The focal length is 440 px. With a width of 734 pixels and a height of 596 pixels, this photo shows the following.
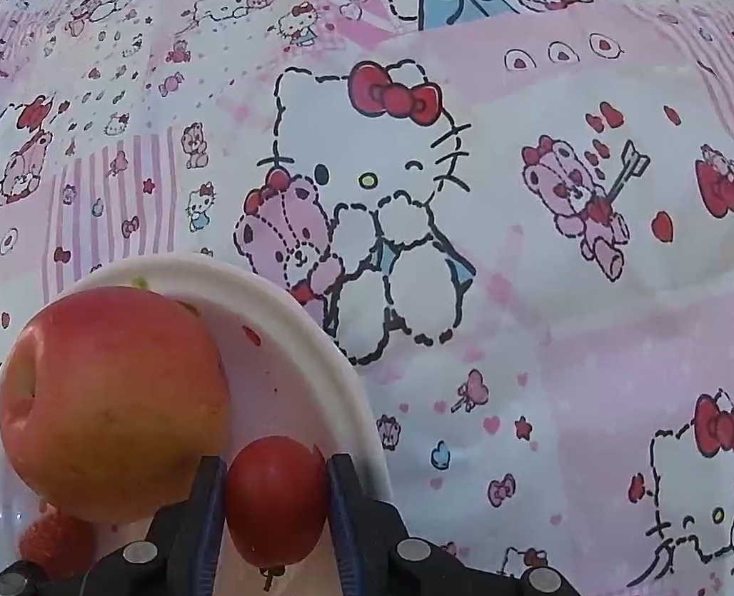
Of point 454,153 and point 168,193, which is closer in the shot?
point 454,153

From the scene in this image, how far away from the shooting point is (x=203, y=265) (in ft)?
0.491

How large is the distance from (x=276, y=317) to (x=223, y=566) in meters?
0.093

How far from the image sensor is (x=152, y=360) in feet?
0.359

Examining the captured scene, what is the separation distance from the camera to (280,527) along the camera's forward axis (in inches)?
3.84

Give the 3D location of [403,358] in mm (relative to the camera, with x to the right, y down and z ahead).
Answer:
(12, 19, 137)

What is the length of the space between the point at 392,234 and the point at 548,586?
11.7cm

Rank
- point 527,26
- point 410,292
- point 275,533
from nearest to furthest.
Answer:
1. point 275,533
2. point 410,292
3. point 527,26

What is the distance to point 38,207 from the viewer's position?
0.643 feet

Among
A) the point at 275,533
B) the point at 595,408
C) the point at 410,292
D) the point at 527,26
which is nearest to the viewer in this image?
the point at 275,533

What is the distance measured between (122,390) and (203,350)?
32mm

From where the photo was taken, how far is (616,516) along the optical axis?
0.349ft

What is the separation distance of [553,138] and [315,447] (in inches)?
5.43

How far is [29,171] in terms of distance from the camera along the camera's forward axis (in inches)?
8.32

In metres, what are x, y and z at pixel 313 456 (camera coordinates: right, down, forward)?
(-0.014, 0.042, 0.111)

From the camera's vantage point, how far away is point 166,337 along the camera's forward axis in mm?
116

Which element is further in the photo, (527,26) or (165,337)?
(527,26)

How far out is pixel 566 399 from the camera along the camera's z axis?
0.401 feet

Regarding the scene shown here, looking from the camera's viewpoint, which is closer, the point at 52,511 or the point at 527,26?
the point at 52,511

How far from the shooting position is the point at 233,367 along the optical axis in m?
0.150

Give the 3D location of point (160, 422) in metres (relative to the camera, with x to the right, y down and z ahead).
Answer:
(-0.056, 0.034, 0.107)

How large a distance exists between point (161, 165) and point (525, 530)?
0.212 meters

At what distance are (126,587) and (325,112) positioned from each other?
17.9cm
